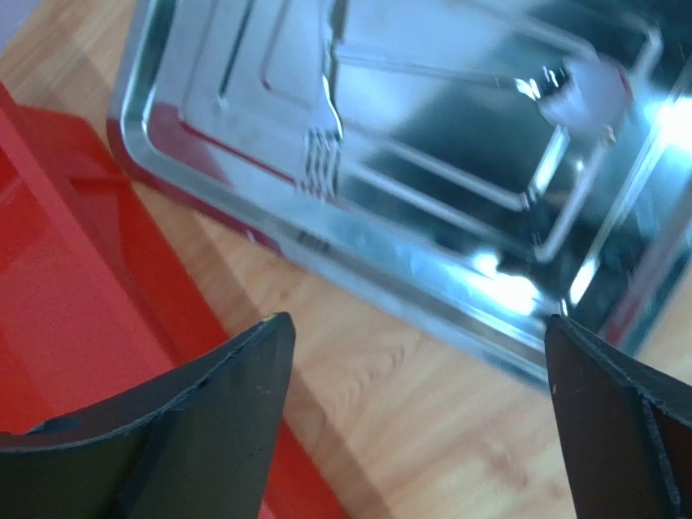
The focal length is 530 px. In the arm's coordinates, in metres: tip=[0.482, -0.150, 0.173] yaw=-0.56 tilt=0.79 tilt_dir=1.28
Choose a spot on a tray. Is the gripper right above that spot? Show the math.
Tray: at (489, 221)
Going straight down, the gripper lands at: (493, 265)
Error right in the picture: about -0.002 m
Error up in the picture: about 0.024 m
Picture right, in the arm's axes = (cos(yaw), sin(yaw)) = (cos(-0.56), sin(-0.56)) = (0.847, -0.531)
Picture up, in the arm's axes = (-sin(yaw), cos(yaw)) = (0.531, 0.847)
Move = error right * picture right + error up * picture up = -0.002 * (0.847, -0.531) + 0.024 * (0.531, 0.847) = (0.011, 0.021) m
New position = tip + move = (0.482, -0.150) + (0.011, 0.021) = (0.493, -0.129) m
Distance to move = sqrt(0.011^2 + 0.021^2) = 0.024 m
Lined up (within 0.02 m)? 0.024 >= 0.02, so no
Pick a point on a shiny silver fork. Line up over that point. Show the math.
Shiny silver fork: at (319, 182)
Going straight down, the gripper lands at: (493, 265)
Error right in the picture: about -0.104 m
Error up in the picture: about 0.046 m
Picture right, in the arm's axes = (cos(yaw), sin(yaw)) = (cos(-0.56), sin(-0.56)) = (0.847, -0.531)
Picture up, in the arm's axes = (-sin(yaw), cos(yaw)) = (0.531, 0.847)
Move = error right * picture right + error up * picture up = -0.104 * (0.847, -0.531) + 0.046 * (0.531, 0.847) = (-0.064, 0.094) m
New position = tip + move = (0.482, -0.150) + (-0.064, 0.094) = (0.418, -0.056) m
Distance to move = sqrt((-0.064)^2 + 0.094^2) = 0.114 m
Lined up already (within 0.02 m)? 0.114 >= 0.02, so no
